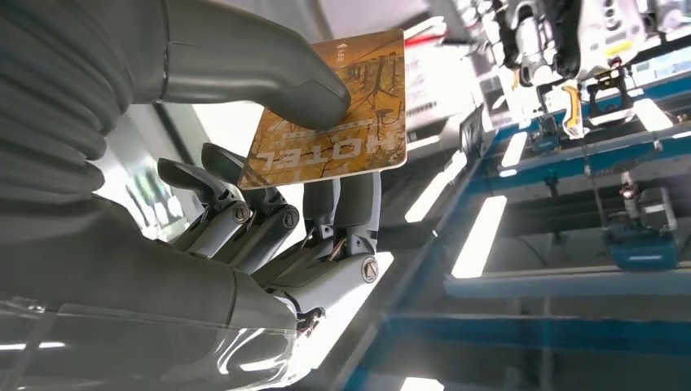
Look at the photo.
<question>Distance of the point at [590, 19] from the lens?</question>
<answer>About 1474 millimeters</answer>
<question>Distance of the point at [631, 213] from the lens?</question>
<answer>About 1742 millimeters</answer>
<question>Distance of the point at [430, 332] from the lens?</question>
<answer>About 2263 millimeters</answer>
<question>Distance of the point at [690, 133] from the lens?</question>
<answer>About 3086 millimeters</answer>
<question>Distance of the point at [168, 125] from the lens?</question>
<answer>About 3105 millimeters</answer>
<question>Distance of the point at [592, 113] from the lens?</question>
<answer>About 1691 millimeters</answer>
